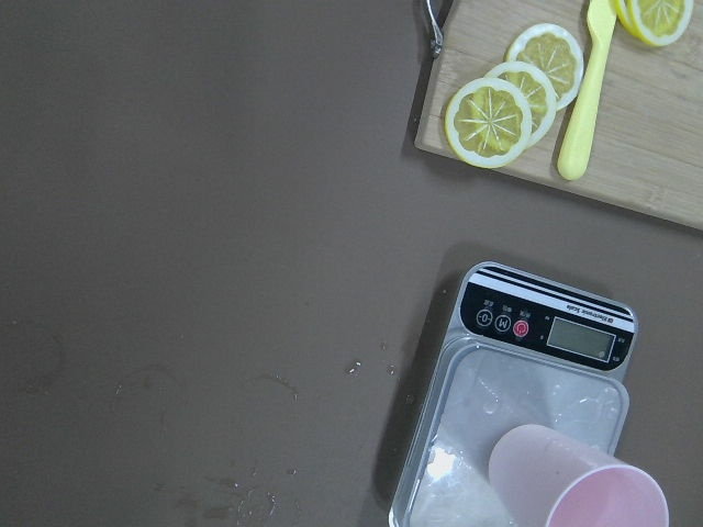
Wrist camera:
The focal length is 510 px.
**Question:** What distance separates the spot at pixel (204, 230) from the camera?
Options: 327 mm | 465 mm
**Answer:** 327 mm

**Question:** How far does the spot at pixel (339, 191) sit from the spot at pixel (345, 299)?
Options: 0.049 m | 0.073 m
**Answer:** 0.073 m

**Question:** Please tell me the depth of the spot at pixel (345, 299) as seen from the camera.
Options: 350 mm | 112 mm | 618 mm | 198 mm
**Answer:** 350 mm

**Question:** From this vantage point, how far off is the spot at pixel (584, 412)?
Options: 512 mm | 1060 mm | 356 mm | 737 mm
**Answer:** 356 mm

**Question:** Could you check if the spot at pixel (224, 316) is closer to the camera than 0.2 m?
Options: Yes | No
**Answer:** No

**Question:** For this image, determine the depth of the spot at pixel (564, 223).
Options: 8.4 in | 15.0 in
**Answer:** 15.0 in

